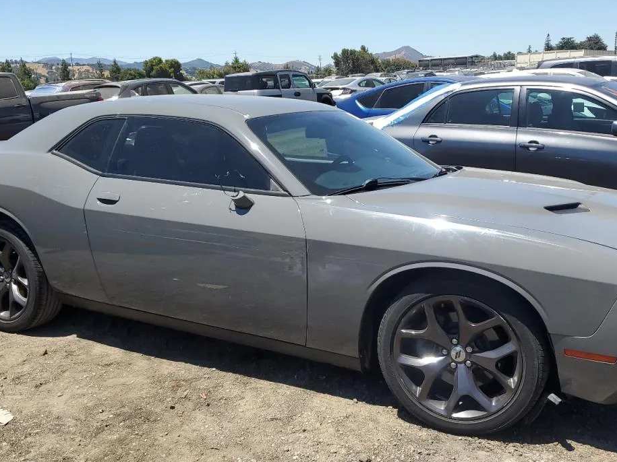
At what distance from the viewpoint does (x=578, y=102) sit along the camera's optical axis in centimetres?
594

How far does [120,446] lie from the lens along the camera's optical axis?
3.05 meters

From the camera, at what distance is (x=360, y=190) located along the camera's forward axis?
11.3 ft

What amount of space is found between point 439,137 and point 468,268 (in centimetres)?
381

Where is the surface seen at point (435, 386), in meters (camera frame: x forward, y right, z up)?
(3.08, 0.61, -0.75)

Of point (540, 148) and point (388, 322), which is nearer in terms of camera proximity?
point (388, 322)

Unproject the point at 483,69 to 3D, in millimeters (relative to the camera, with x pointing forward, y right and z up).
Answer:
(37025, 9968, 9199)

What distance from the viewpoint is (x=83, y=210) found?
3.86 m

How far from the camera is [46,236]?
404cm

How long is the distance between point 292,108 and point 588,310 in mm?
2194

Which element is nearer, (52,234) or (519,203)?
(519,203)

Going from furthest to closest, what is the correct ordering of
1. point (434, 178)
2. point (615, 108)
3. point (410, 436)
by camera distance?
point (615, 108)
point (434, 178)
point (410, 436)

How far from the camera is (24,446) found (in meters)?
3.08

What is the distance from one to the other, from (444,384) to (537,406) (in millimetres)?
442

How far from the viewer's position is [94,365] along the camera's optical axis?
12.9 ft

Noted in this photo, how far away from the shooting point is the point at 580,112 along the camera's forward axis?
19.5ft

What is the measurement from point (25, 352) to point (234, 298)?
161cm

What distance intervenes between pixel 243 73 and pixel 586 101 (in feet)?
56.2

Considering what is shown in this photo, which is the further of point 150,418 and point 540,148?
point 540,148

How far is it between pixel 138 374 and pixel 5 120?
10.0 metres

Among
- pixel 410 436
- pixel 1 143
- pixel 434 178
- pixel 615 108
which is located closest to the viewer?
pixel 410 436

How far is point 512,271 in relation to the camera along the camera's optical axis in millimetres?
2761

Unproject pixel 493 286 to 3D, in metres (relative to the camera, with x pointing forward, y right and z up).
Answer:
(2.84, 0.82, -0.25)
